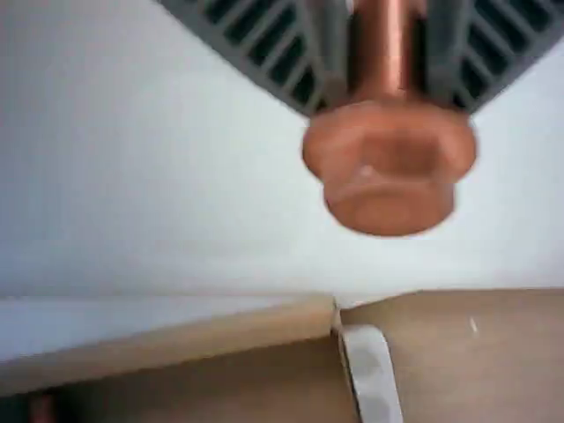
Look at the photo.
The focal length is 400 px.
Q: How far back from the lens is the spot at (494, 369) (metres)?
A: Around 0.238 metres.
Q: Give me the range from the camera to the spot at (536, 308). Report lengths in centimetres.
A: It's roughly 23.7 centimetres from the lens.
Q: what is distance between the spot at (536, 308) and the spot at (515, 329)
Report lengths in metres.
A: Around 0.017 metres, point to point.
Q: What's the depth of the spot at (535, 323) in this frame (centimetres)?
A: Its depth is about 23.7 centimetres.
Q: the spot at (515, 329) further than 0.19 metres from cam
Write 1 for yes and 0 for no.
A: 1
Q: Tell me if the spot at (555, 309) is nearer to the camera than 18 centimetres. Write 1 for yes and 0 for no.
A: 0
